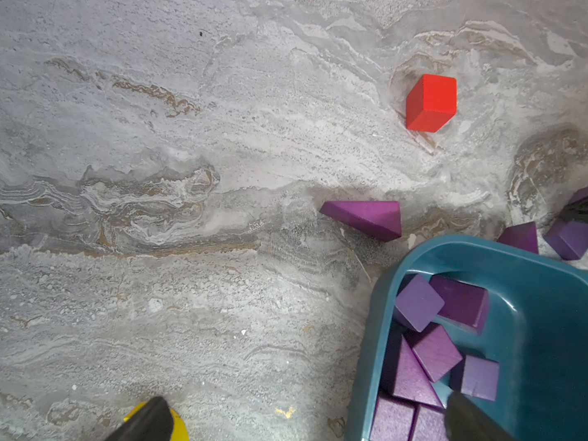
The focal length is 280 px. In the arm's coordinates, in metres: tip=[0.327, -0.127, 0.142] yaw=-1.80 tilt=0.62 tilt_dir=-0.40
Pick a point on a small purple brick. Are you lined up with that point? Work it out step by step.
Small purple brick: at (417, 303)
Going straight down, the gripper lands at: (288, 342)
Gap right in the picture ≈ 0.092 m
Gap up in the picture ≈ 0.030 m
Picture right, in the arm's axes = (cos(yaw), sin(yaw)) = (cos(-1.80), sin(-1.80)) = (-0.227, -0.974)
Picture up, in the arm's axes = (-sin(yaw), cos(yaw)) = (0.974, -0.227)
Move = gap right × picture right + gap up × picture up = 0.092 × (-0.227, -0.974) + 0.030 × (0.974, -0.227) = (0.008, -0.096) m
Goal = tip + move = (0.327, -0.127) + (0.008, -0.096) = (0.335, -0.223) m
Distance to move = √(0.008² + (-0.096)²) = 0.096 m
Lined up (within 0.02 m)? 0.096 ≥ 0.02, so no
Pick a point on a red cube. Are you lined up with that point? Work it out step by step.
Red cube: at (431, 103)
Going straight down, the gripper lands at: (288, 342)
Gap right in the picture ≈ 0.110 m
Gap up in the picture ≈ 0.176 m
Picture right, in the arm's axes = (cos(yaw), sin(yaw)) = (cos(-1.80), sin(-1.80)) = (-0.227, -0.974)
Picture up, in the arm's axes = (-sin(yaw), cos(yaw)) = (0.974, -0.227)
Move = gap right × picture right + gap up × picture up = 0.110 × (-0.227, -0.974) + 0.176 × (0.974, -0.227) = (0.146, -0.147) m
Goal = tip + move = (0.327, -0.127) + (0.146, -0.147) = (0.473, -0.274) m
Distance to move = √(0.146² + (-0.147)²) = 0.207 m
Lined up (within 0.02 m)? 0.207 ≥ 0.02, so no
